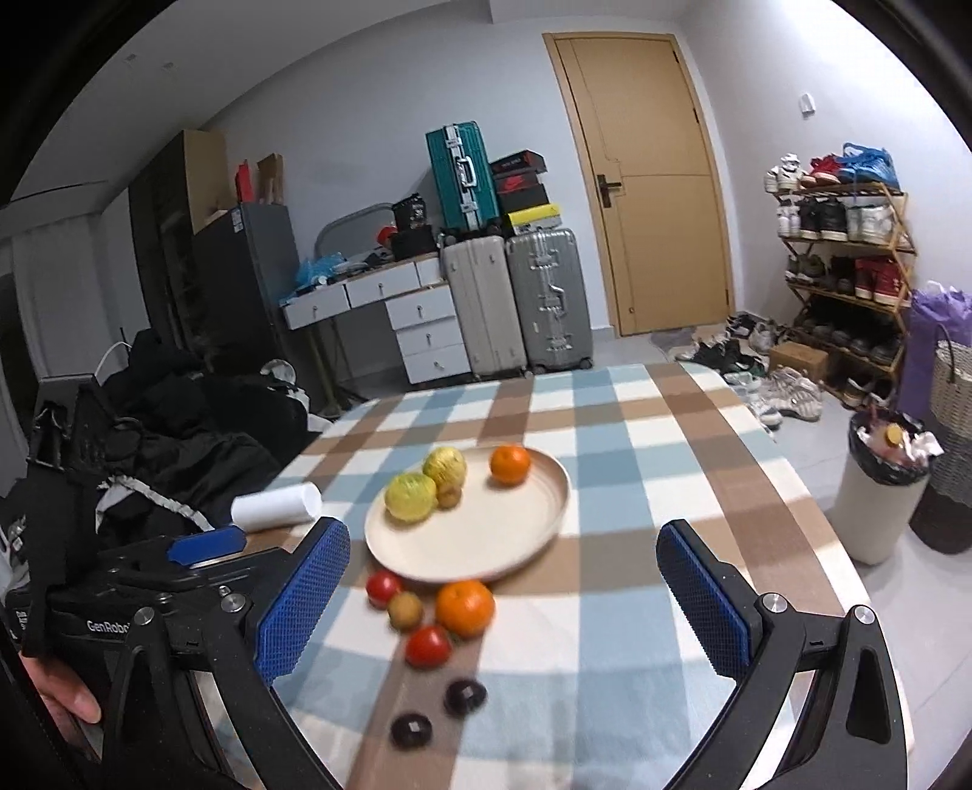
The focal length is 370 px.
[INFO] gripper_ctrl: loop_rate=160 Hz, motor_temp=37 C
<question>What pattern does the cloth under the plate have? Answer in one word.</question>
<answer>Checked</answer>
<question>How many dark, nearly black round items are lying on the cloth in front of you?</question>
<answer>Two dark items</answer>
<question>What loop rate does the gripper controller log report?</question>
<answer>160 Hz</answer>
<question>would the orange at (510, 463) be more than 9.6 cm across
Yes or no?</question>
<answer>No</answer>
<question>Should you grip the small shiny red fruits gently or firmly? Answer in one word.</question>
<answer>Gently</answer>
